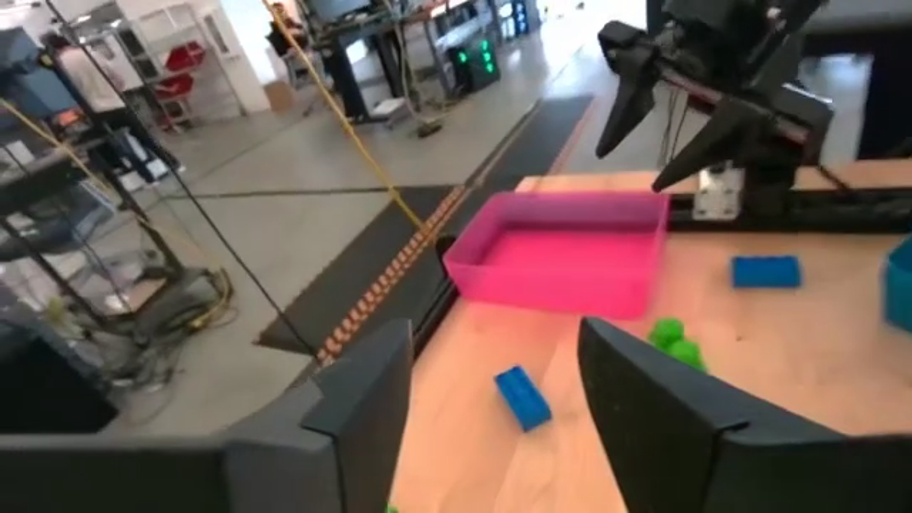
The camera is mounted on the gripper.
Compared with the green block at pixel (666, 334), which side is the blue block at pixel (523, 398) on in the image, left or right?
left
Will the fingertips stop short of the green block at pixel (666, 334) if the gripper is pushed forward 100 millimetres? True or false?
true
